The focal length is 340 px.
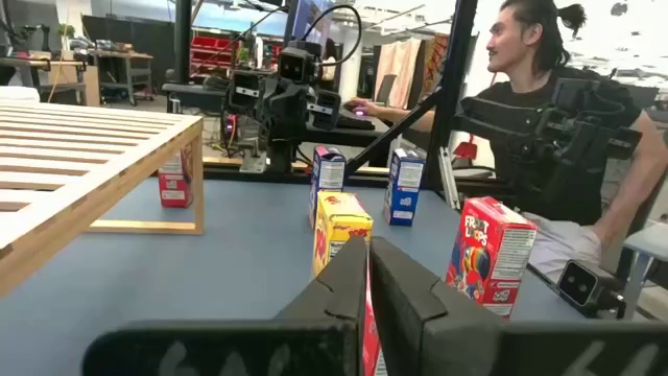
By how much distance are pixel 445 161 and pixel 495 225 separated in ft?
1.536

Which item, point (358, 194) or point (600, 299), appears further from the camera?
point (358, 194)

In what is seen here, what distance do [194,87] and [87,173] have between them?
119.3 centimetres

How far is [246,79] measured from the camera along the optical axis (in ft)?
1.900

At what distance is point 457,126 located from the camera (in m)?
0.798

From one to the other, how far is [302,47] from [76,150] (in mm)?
399

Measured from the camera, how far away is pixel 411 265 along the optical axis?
3.20 inches

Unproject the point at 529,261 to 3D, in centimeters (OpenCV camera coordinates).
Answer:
(30.5, 11.0, 53.0)

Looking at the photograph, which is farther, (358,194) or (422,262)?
(358,194)

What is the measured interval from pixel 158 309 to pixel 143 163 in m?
0.176

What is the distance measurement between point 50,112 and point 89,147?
163mm

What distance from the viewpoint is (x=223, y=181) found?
29.13 inches

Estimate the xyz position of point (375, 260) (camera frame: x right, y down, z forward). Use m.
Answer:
(0.010, 0.018, 0.090)

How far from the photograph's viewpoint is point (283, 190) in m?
0.723

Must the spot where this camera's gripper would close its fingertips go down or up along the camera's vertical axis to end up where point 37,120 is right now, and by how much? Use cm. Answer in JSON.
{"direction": "up", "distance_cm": 8.7}

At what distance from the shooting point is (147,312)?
34.2cm

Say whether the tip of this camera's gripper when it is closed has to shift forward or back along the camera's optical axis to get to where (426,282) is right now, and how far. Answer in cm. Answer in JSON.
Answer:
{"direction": "back", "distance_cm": 3.7}

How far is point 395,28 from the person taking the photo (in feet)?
13.173

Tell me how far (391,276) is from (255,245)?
0.440 m

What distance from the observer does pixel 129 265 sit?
41.2cm

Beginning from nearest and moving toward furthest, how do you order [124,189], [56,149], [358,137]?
[124,189] → [56,149] → [358,137]

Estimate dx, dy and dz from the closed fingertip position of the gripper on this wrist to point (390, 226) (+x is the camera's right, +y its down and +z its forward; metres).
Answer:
(0.087, 0.043, 0.498)

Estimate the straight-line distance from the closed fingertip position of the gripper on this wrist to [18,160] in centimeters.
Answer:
24.4

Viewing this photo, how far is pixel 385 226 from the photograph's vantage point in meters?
0.605

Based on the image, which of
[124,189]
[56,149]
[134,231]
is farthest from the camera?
[134,231]

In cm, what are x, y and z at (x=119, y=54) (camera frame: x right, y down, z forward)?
(-269.0, -169.4, 414.1)

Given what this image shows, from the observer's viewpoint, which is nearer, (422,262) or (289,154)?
(422,262)
